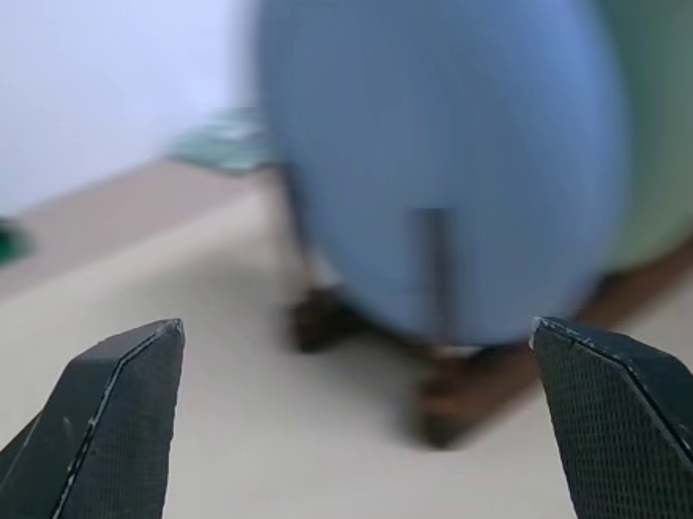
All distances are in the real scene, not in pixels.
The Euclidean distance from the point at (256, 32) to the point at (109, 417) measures 22.8 cm.
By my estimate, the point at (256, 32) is 26.4 cm from the camera.
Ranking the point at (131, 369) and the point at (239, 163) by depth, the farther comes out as the point at (239, 163).
